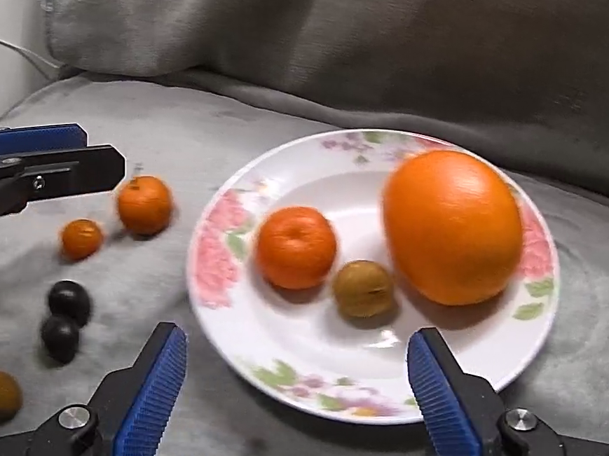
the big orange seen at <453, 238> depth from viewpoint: 0.164 metres.
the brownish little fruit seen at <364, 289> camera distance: 0.186 metres.
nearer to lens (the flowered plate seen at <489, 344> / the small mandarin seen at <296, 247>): The flowered plate.
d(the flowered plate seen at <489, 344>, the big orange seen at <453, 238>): 0.049 metres.
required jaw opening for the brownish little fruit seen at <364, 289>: 0.028 metres.
